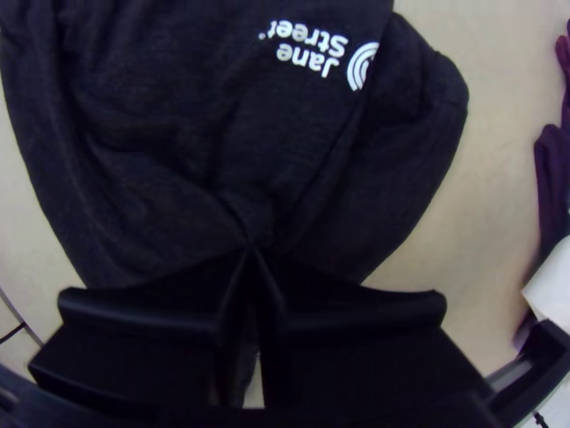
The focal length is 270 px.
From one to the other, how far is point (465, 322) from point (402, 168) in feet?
0.505

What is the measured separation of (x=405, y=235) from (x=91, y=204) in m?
0.167

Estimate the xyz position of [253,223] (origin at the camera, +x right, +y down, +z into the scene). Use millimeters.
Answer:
(-13, 4, 116)

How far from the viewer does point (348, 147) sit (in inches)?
4.48

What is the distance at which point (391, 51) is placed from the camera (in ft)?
0.332

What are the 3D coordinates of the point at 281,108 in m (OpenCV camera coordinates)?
(-0.001, -0.046, 0.114)

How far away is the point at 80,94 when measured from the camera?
0.105 m

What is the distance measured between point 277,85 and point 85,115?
102 millimetres

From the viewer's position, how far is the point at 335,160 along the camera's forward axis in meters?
0.116

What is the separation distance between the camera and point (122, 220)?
0.380ft

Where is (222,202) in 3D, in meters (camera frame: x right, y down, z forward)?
(-0.027, -0.005, 0.118)

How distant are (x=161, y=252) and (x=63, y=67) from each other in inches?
4.92

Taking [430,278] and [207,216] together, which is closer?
[207,216]

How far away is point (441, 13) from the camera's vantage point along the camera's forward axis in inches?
4.95

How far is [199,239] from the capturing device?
118 millimetres

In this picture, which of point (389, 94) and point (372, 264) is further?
point (372, 264)

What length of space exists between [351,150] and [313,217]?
0.034 m

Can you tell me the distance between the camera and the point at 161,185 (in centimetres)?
11.4

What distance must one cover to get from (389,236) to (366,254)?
0.015 m

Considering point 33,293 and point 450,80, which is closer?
point 450,80

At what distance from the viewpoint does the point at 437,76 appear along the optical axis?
0.109m
